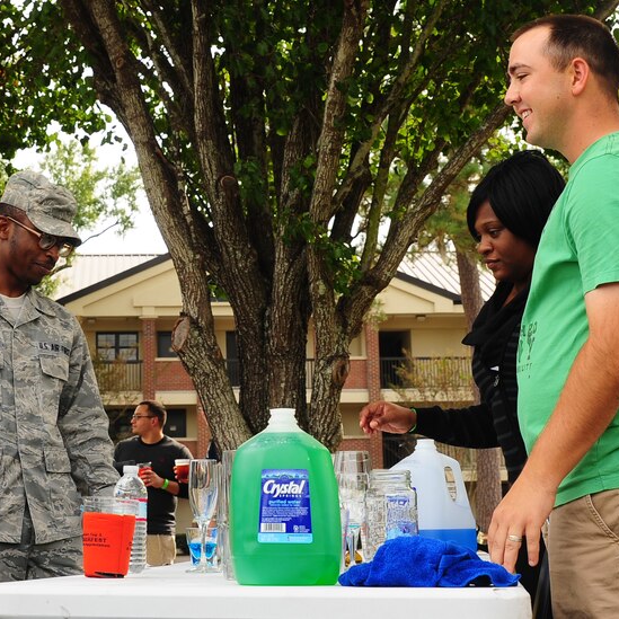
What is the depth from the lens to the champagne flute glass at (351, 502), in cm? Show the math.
Edges: (350, 450), (359, 562)
Physical size across the line of sight: about 32.0 cm
Size in the image = sqrt((359 - 350)^2 + (562 - 450)^2) = 112 px
Focal length: about 1000 px
Distance = focal length * physical size / size in the image = 1000 * 32.0 / 112 = 285.7 cm
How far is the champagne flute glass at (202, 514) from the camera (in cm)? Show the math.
Edges: (203, 459), (203, 570)
Physical size across the line of sight: about 32.3 cm
Size in the image = 570 - 459 = 111 px
Distance = focal length * physical size / size in the image = 1000 * 32.3 / 111 = 291.0 cm
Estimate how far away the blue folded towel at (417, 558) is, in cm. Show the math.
Edges: (340, 574), (518, 575)
Physical size across the line of sight: about 34.0 cm
Size in the image = sqrt((518 - 340)^2 + (575 - 574)^2) = 178 px
Distance = focal length * physical size / size in the image = 1000 * 34.0 / 178 = 191.0 cm
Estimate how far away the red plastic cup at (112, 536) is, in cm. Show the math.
Edges: (110, 496), (105, 577)
Physical size across the line of sight: about 20.3 cm
Size in the image = sqrt((110 - 105)^2 + (577 - 496)^2) = 81 px
Distance = focal length * physical size / size in the image = 1000 * 20.3 / 81 = 250.6 cm
